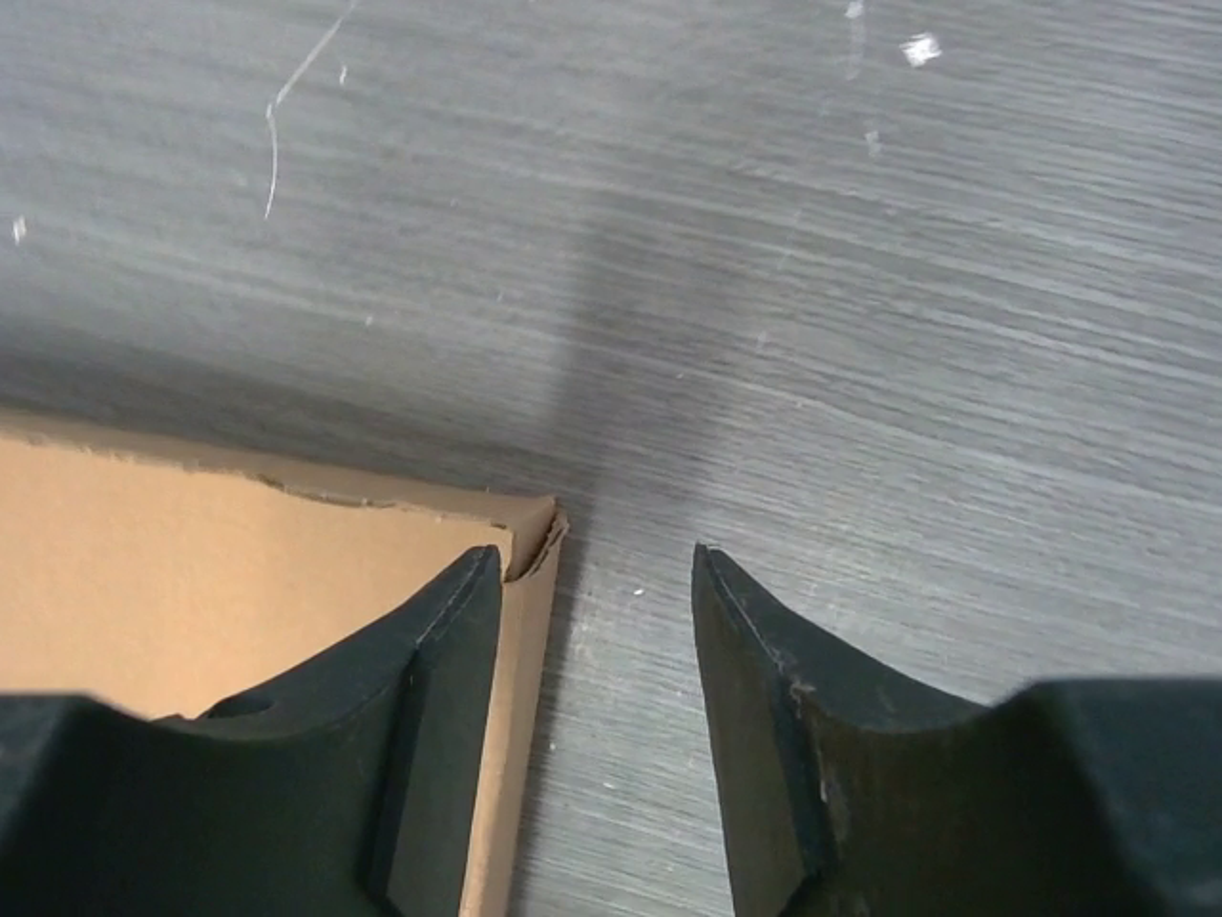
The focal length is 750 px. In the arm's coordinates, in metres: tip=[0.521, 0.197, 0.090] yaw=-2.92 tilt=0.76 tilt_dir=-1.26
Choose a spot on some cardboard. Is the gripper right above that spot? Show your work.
Cardboard: at (176, 572)
Going straight down, the gripper lands at: (613, 501)
Gap right in the image ≈ -0.141 m
Gap up in the image ≈ -0.026 m
Image right, in the arm's axes = (cos(yaw), sin(yaw)) = (cos(-2.92), sin(-2.92)) = (-0.976, -0.220)
Image up, in the arm's axes = (-sin(yaw), cos(yaw)) = (0.220, -0.976)
Move = gap right * image right + gap up * image up = -0.141 * (-0.976, -0.220) + (-0.026) * (0.220, -0.976) = (0.132, 0.056) m
Target = tip + move = (0.521, 0.197) + (0.132, 0.056) = (0.653, 0.253) m
Length of the move = sqrt(0.132^2 + 0.056^2) = 0.143 m
Lined up (within 0.02 m)? 0.143 >= 0.02, so no
